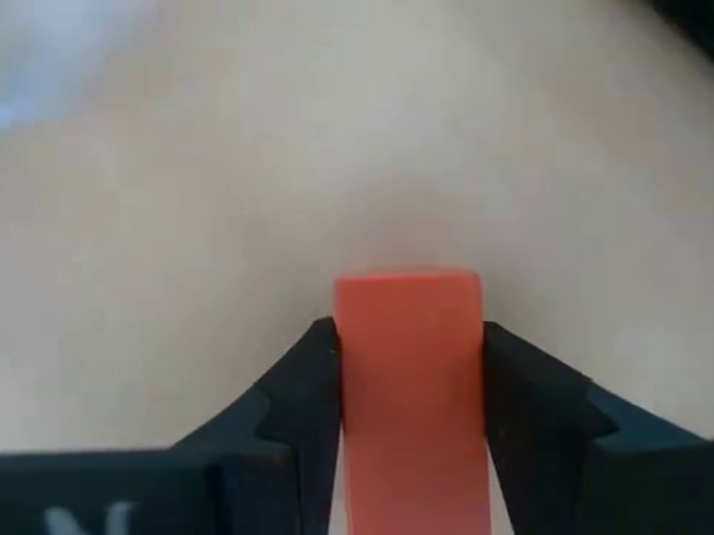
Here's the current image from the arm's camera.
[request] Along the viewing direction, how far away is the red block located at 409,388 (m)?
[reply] 0.093 meters
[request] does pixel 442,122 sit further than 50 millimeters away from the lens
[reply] yes
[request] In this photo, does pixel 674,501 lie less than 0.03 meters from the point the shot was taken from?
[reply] no
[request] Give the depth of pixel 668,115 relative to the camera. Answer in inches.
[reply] 4.5 inches
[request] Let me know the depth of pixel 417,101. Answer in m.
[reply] 0.115 meters
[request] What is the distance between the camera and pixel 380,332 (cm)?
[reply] 9.3 centimeters
